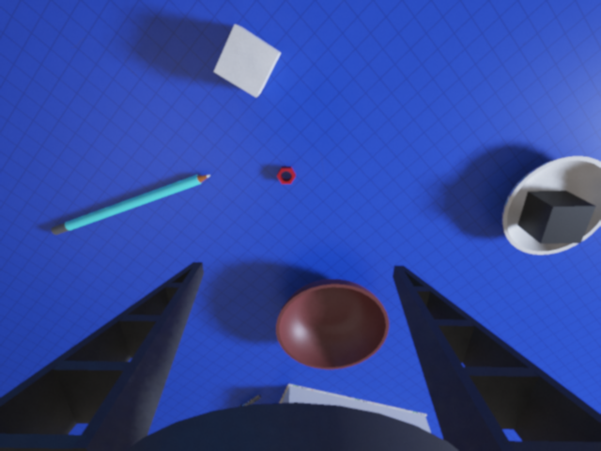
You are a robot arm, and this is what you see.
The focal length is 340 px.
Operator: What's the depth to the block at [246, 61]?
(1) 0.09 metres
(2) 0.21 metres
(3) 0.06 metres
(4) 0.14 metres
Robot: 2
Operator: What's the camera's distance to the bowl at [331, 324]?
(1) 0.19 metres
(2) 0.11 metres
(3) 0.35 metres
Robot: 3
Operator: What is the depth value of the pen at [130, 204]?
(1) 0.16 metres
(2) 0.28 metres
(3) 0.49 metres
Robot: 2
Operator: Determine whether the bolt at [252, 400] or the nut at [286, 180] is closer to the camera.
(1) the bolt
(2) the nut
Robot: 2
Operator: Guess how far point [379, 33] is from the lens.
(1) 0.37 metres
(2) 0.23 metres
Robot: 2
